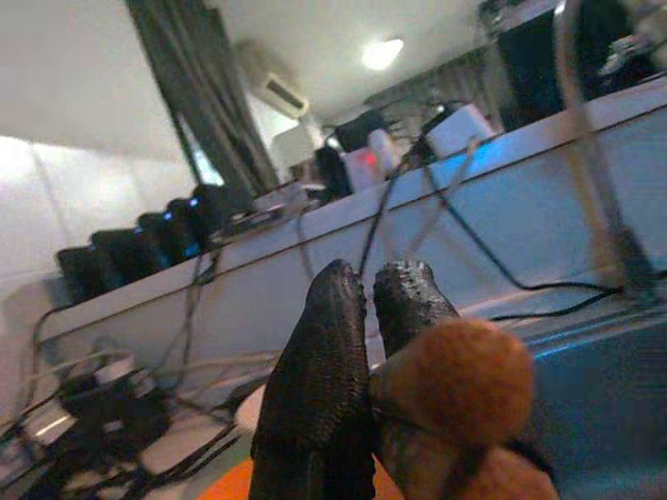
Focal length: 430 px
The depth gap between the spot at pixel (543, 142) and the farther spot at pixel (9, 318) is 22.4 centimetres.
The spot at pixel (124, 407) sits 61.0 centimetres from the camera.
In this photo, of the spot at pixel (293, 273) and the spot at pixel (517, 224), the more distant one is the spot at pixel (293, 273).
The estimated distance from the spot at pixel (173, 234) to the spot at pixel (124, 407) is 28.0 centimetres.
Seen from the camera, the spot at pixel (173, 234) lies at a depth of 72.2 centimetres.
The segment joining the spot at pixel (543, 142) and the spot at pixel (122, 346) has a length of 71.1 centimetres.
